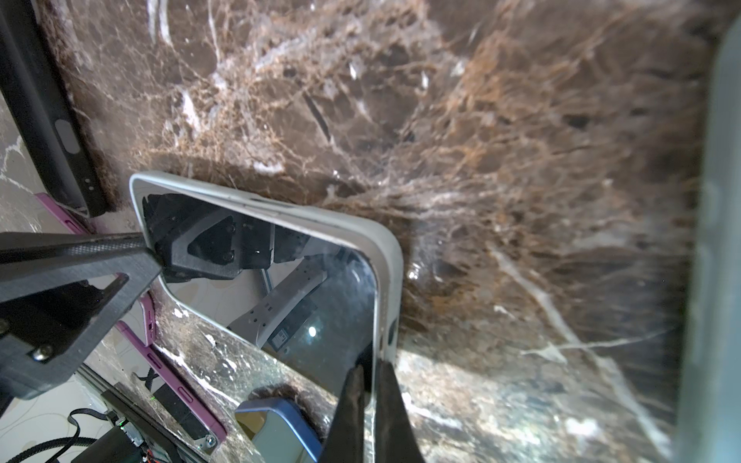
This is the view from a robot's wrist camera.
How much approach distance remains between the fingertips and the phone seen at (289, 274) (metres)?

0.030

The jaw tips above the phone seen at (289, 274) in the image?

no

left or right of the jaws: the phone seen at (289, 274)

left

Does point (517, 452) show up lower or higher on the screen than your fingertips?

lower

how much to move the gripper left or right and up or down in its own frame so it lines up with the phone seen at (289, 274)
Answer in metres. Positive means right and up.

-0.033, 0.022

